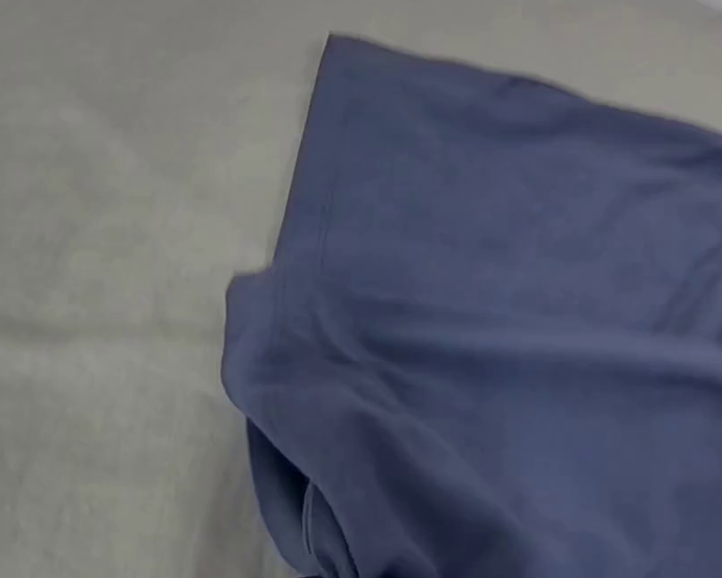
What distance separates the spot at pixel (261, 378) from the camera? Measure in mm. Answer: Depth: 164 millimetres.
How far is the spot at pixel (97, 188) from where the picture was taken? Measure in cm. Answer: 22.6 centimetres or so.
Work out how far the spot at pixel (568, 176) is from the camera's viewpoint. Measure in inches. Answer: It's 10.0 inches away.
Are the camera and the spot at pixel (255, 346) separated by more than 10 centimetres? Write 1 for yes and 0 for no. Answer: 1
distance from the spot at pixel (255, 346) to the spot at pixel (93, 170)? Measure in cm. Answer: I get 14.4 centimetres.
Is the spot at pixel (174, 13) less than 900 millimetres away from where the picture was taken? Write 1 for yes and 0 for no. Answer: 1
